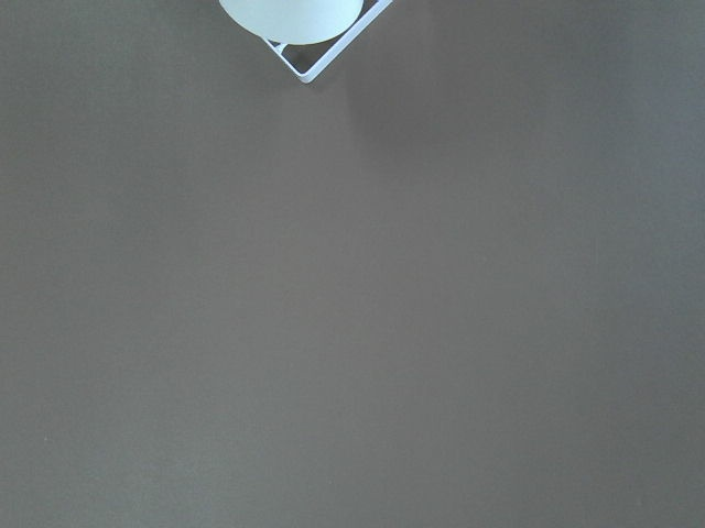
What's the depth of pixel column 145, row 20 in this frame (mm)?
Answer:
350 millimetres
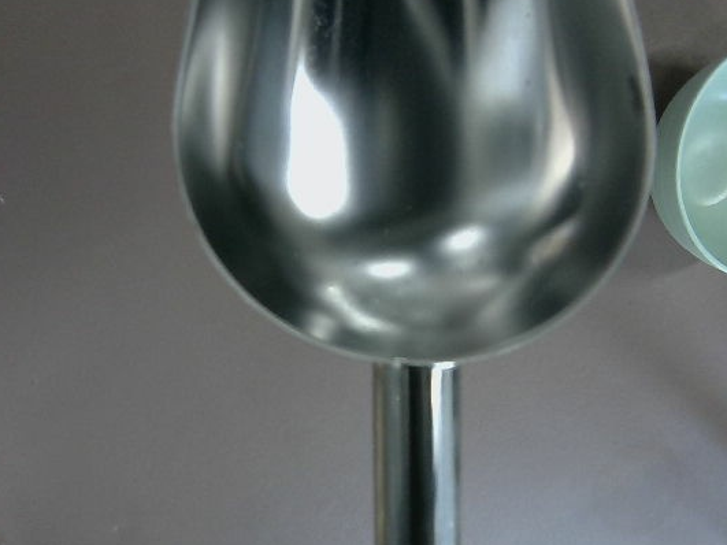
What's the depth of pixel column 40, row 390 in this frame (mm)?
Answer:
332 millimetres
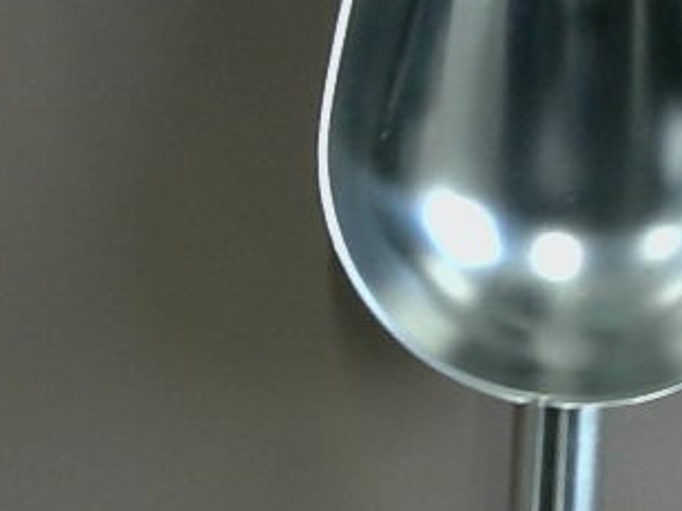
What's the depth of pixel column 151, row 282 in this frame (mm)?
Answer:
257 millimetres
